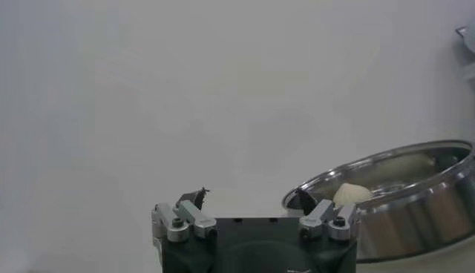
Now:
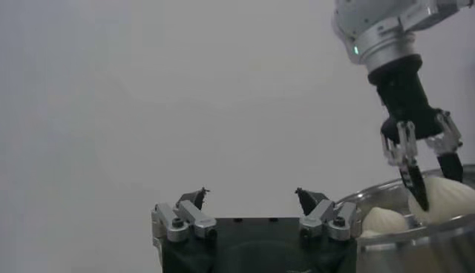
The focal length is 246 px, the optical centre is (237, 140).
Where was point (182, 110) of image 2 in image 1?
[159, 90]
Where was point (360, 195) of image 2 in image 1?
[332, 173]
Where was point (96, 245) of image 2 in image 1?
[71, 227]
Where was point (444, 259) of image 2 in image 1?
[399, 224]
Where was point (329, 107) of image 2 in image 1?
[307, 88]
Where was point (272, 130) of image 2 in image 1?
[250, 111]
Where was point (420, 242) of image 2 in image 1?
[380, 210]
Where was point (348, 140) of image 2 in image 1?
[324, 121]
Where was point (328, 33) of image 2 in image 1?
[308, 14]
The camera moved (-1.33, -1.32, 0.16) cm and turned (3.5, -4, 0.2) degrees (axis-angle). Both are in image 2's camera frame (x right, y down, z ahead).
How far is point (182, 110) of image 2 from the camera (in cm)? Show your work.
Match in image 1: (159, 90)
Lens distortion: small
Corrected for the turn = (159, 90) rotated by (-3.5, 4, -0.2) degrees = (178, 107)
Shift in x = 178 − 182 = -4 px, too small to triangulate
Depth ≈ 74.2 cm
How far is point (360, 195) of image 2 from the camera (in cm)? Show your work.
Match in image 1: (332, 173)
Lens distortion: small
Corrected for the turn = (332, 173) rotated by (-3.5, 4, -0.2) degrees = (354, 189)
Shift in x = 354 − 360 = -6 px, too small to triangulate
Depth ≈ 50.8 cm
